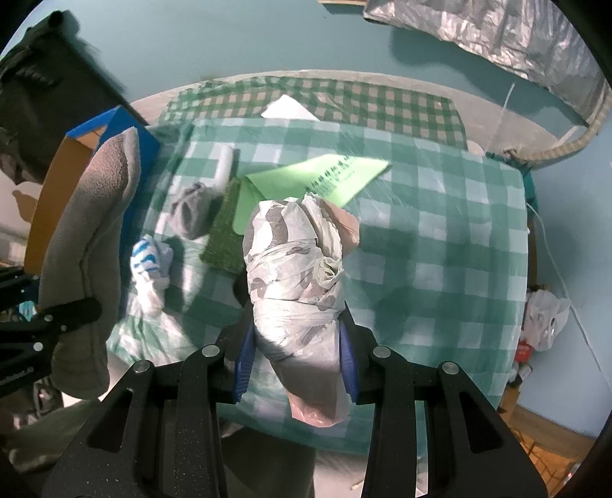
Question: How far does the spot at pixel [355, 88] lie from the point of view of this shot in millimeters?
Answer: Depth: 666 millimetres.

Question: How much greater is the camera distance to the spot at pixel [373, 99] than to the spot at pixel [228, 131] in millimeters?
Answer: The gap is 354 millimetres.

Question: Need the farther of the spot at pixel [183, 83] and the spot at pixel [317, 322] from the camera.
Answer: The spot at pixel [183, 83] is deeper.

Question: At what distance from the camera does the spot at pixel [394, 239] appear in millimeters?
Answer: About 238 millimetres.

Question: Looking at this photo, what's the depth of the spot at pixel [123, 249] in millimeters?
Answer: 290 millimetres.

